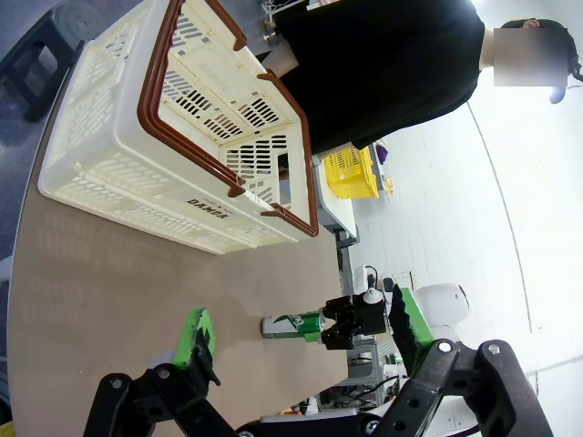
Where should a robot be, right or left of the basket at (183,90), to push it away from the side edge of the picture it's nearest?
left
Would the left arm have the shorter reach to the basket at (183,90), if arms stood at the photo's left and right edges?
yes
